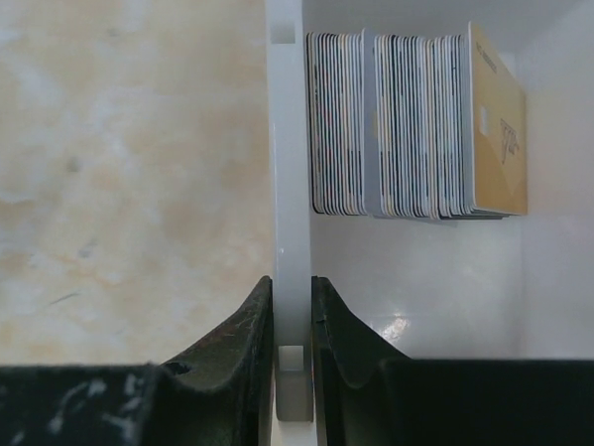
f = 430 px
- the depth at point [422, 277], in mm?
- 193 mm, roughly.
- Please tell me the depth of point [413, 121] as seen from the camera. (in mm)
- It's 124 mm away.
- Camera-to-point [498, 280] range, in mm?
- That's 191 mm.
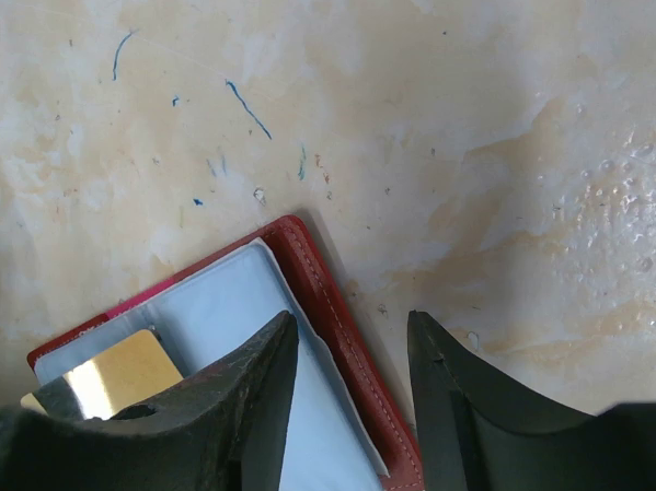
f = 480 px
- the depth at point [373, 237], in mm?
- 151 mm, roughly.
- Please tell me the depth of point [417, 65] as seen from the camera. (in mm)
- It's 134 mm away.
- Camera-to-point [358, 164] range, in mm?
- That's 148 mm.
